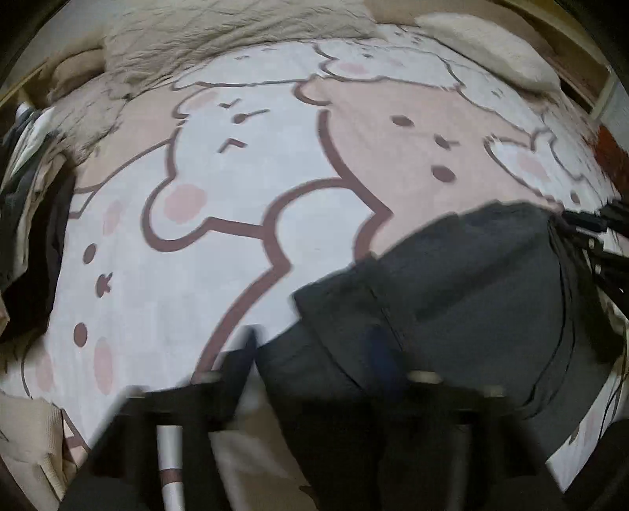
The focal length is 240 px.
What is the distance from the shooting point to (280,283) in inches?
6.07

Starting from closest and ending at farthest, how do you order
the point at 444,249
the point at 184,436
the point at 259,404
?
1. the point at 184,436
2. the point at 259,404
3. the point at 444,249

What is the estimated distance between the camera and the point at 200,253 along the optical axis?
0.545 feet

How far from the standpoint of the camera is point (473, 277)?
138 mm

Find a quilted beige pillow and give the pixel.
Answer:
(235,23)

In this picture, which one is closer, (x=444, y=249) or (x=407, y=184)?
(x=444, y=249)

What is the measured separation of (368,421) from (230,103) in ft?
1.155

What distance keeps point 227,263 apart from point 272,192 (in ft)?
0.222

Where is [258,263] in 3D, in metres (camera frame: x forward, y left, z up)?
(0.161, 0.036, 0.003)

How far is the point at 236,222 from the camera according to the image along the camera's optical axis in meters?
0.175

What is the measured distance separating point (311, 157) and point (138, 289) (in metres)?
0.184

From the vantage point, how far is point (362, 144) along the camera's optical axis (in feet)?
0.655

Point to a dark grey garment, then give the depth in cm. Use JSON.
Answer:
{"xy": [471, 291], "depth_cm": 13.7}

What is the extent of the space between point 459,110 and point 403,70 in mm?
127

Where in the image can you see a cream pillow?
(491,43)

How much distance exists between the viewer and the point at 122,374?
0.129 m

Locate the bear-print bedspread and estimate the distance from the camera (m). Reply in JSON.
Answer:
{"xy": [235, 188], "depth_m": 0.187}

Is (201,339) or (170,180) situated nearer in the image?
(201,339)

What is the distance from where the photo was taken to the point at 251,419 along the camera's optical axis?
0.397 ft

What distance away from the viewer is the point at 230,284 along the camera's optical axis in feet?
0.511

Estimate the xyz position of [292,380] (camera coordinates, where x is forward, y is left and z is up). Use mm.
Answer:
(123, 11, -62)
